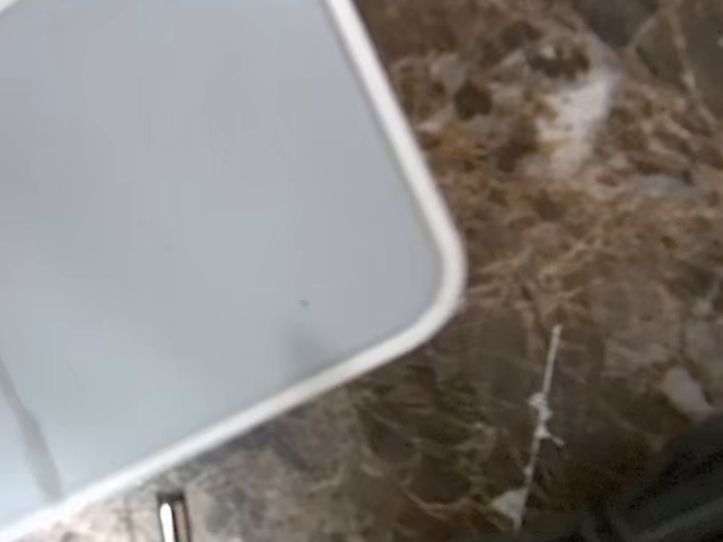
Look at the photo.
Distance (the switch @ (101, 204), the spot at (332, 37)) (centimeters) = 3.9
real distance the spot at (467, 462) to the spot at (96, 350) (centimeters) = 6.3
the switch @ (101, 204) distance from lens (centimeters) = 10.6
